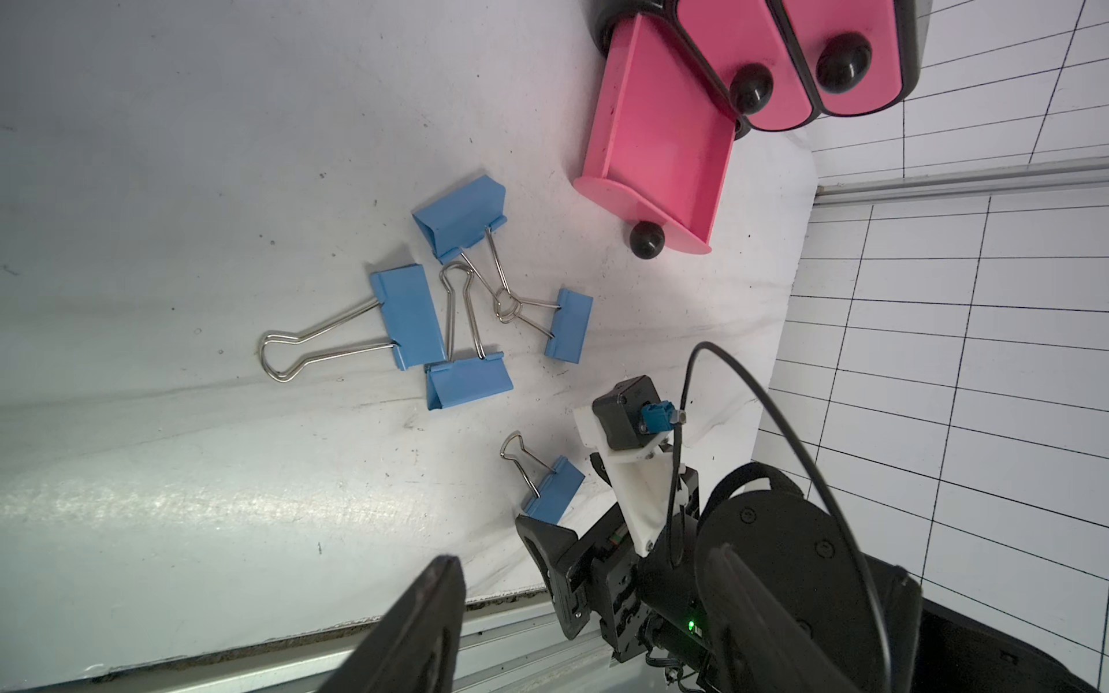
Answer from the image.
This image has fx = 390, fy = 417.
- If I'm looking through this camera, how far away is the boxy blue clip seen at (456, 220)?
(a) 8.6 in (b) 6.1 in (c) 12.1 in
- a
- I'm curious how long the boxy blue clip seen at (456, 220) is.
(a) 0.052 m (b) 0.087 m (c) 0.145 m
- a
